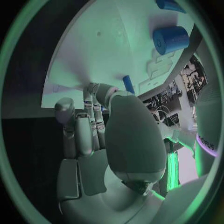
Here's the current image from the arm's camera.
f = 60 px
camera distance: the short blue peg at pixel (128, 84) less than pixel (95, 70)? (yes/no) no
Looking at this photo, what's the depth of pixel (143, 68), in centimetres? roughly 12.8 centimetres
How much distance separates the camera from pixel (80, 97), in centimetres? roughly 16.0 centimetres
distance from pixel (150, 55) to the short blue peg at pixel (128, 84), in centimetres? roughly 7.4 centimetres
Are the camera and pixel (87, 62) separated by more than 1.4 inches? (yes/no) yes
